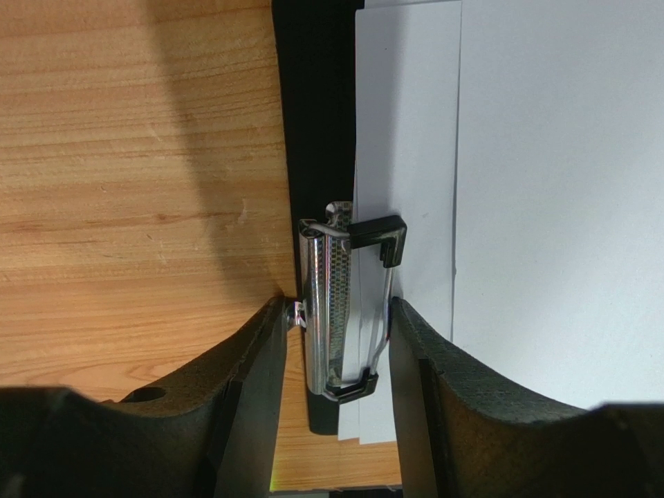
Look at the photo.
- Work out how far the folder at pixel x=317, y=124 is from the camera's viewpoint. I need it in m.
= 0.102
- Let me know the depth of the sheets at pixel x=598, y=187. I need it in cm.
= 12.0
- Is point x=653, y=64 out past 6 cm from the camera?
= yes
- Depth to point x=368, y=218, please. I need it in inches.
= 4.9
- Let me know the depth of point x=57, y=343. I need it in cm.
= 16.5
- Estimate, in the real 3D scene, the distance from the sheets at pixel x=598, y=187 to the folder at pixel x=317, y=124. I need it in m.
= 0.078
